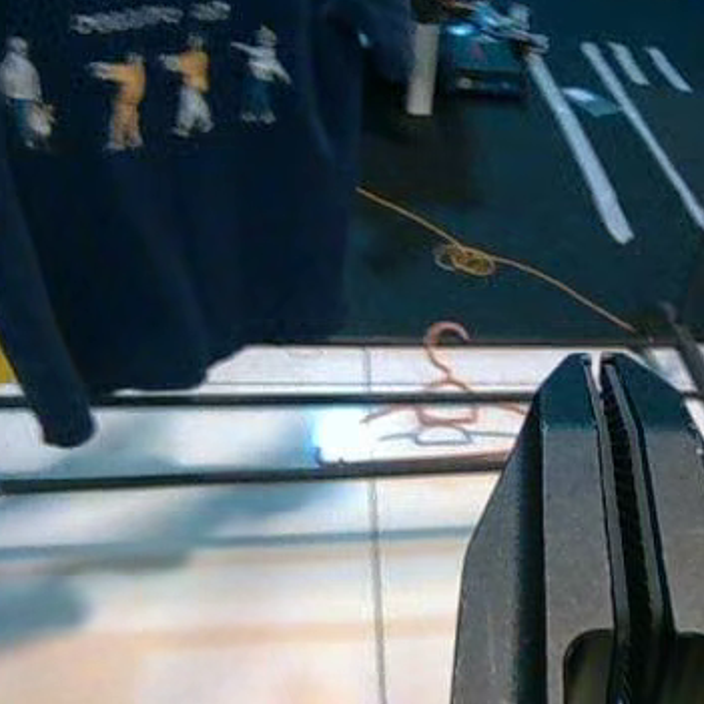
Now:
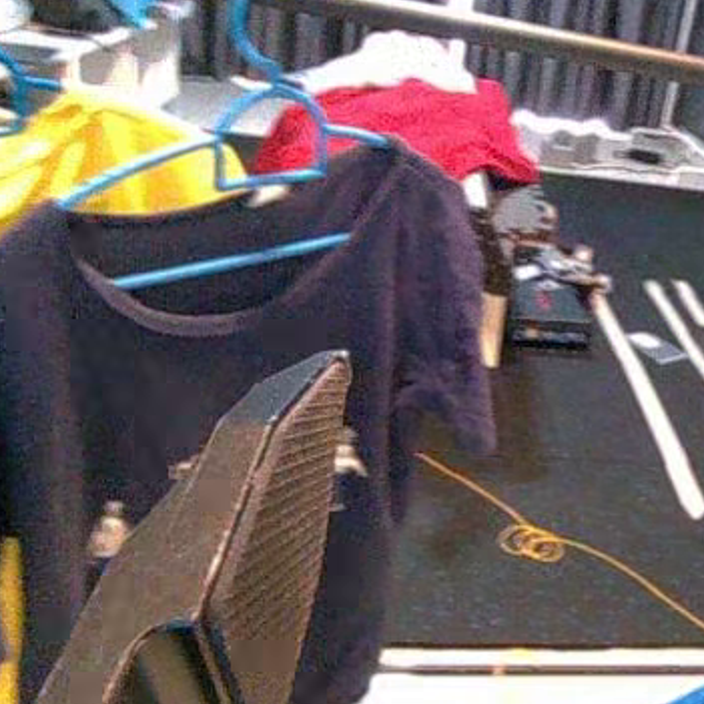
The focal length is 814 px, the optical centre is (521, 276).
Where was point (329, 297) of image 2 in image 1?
out of view
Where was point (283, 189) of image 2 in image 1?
out of view
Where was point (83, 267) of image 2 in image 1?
out of view
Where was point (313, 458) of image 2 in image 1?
on the gripper
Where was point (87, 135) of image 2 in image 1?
out of view
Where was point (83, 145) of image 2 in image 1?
out of view
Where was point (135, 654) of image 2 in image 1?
on the gripper
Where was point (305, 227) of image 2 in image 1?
out of view
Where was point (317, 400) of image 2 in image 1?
on the gripper
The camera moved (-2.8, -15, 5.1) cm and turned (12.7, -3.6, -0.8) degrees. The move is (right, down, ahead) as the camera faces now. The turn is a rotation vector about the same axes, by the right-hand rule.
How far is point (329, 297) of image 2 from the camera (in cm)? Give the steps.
In image 1: out of view, so can't triangulate
Depth by eye ≈ 48.5 cm
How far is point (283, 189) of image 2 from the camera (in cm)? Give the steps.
In image 1: out of view, so can't triangulate
Depth by eye ≈ 46.1 cm
